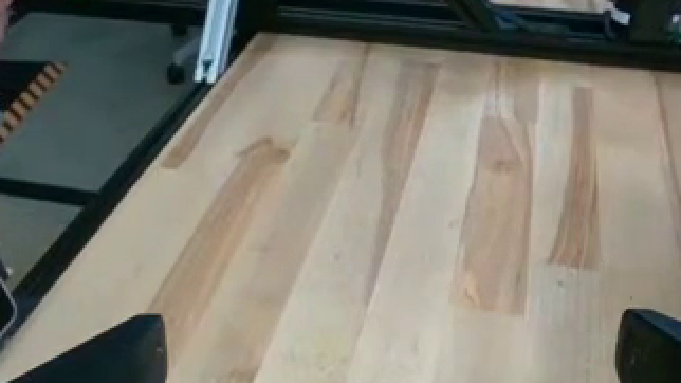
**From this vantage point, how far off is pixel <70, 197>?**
191.8 centimetres

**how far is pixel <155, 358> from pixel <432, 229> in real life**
35.8 centimetres

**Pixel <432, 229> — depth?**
44.9 centimetres

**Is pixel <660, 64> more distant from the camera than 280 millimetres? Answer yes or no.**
yes

